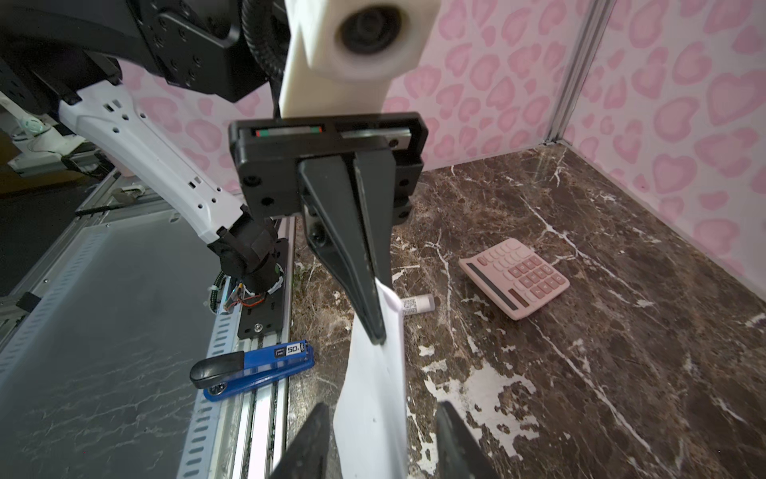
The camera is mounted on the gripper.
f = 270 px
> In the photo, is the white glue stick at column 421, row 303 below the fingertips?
No.
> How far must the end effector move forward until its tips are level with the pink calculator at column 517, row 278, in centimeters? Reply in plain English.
The along-axis distance from the fingertips to the pink calculator at column 517, row 278 works out to 29.5 centimeters.
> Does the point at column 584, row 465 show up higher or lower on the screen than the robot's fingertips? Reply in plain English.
In the photo, the point at column 584, row 465 appears lower than the robot's fingertips.
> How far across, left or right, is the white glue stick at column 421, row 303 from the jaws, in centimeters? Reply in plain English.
To line the gripper up with the white glue stick at column 421, row 303, it needs to move 6.7 centimeters to the right.
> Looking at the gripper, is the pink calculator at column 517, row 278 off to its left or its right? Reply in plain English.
The pink calculator at column 517, row 278 lies to the gripper's right.
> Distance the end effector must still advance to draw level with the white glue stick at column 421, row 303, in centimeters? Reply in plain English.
The approach depth from the fingertips to the white glue stick at column 421, row 303 is about 26.9 centimeters.
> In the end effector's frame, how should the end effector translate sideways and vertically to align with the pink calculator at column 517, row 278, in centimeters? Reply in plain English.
The alignment correction needed for the pink calculator at column 517, row 278 in the gripper's frame is 22.2 centimeters to the right and 15.7 centimeters down.
